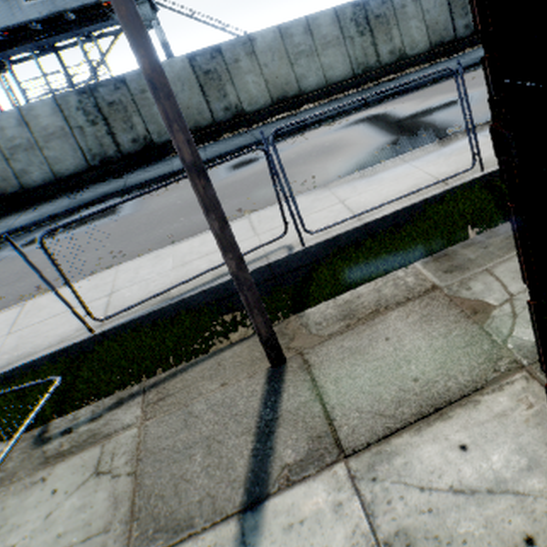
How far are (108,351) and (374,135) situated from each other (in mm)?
9931

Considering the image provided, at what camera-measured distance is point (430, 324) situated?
21.5 ft

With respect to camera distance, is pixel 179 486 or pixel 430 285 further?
pixel 430 285

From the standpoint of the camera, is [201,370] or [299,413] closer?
[299,413]

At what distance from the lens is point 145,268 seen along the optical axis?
11.8 metres

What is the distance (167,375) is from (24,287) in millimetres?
7747

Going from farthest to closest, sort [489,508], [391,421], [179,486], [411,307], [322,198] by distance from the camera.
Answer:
[322,198] → [411,307] → [179,486] → [391,421] → [489,508]

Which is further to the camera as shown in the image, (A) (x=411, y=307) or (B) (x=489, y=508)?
(A) (x=411, y=307)

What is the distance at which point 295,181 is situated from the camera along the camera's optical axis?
14269 millimetres

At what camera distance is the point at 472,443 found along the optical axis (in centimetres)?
486

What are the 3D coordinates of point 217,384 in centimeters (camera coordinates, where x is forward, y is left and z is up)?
(724, 64, -134)

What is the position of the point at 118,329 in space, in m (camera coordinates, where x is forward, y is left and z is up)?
(9.90, 2.49, -0.87)

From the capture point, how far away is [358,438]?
549cm

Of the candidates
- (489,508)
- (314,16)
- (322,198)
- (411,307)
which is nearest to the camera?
(489,508)

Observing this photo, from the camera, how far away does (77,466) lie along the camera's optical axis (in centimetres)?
693

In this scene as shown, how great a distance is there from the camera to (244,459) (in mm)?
5906

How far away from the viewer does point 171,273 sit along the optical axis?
36.3 feet

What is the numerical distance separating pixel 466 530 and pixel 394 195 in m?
7.27

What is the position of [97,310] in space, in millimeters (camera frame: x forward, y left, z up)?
(10734, 3060, -605)

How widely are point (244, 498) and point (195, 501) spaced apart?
53cm

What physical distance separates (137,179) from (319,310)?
13959 mm

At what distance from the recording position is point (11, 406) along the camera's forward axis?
8790 mm

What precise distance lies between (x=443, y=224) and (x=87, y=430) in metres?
5.88
